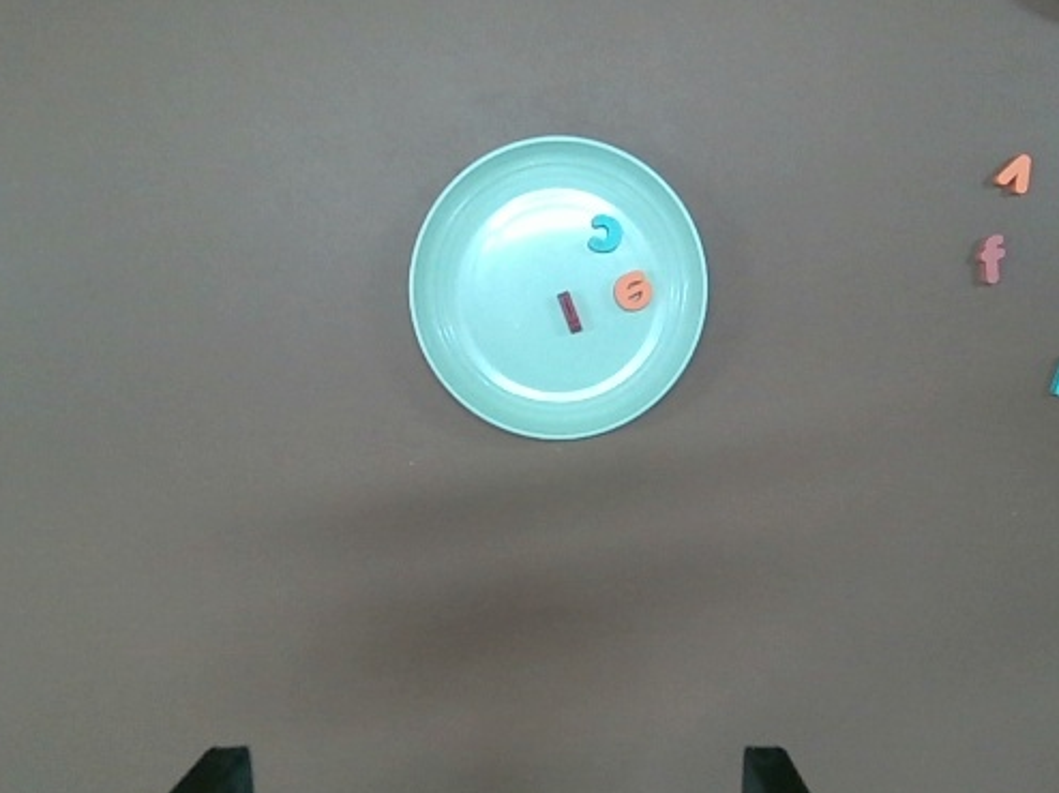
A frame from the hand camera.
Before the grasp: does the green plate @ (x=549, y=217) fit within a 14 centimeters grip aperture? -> No
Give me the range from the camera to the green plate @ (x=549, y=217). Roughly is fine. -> 0.56 meters or so.
